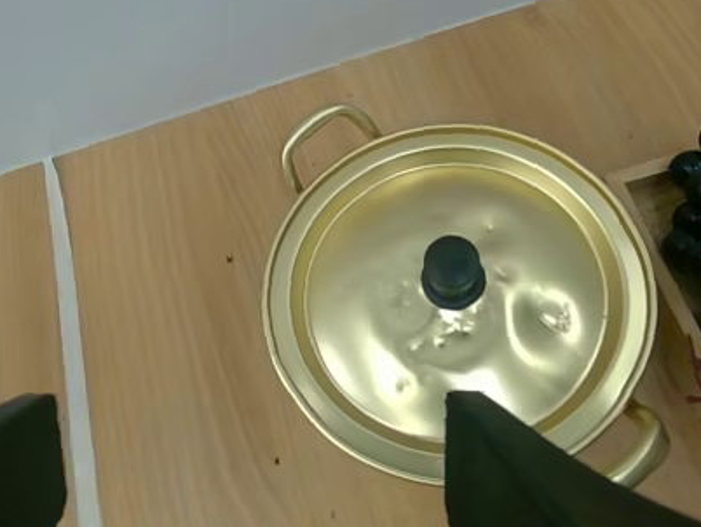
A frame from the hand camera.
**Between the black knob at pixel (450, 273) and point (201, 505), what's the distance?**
18.6cm

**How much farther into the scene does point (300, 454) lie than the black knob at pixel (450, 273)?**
8.0cm

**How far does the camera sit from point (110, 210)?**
43.4cm

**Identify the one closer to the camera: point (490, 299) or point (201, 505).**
point (490, 299)

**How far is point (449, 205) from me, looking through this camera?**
32.0cm

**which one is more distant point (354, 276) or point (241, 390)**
point (241, 390)

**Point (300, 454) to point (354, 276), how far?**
10.7cm

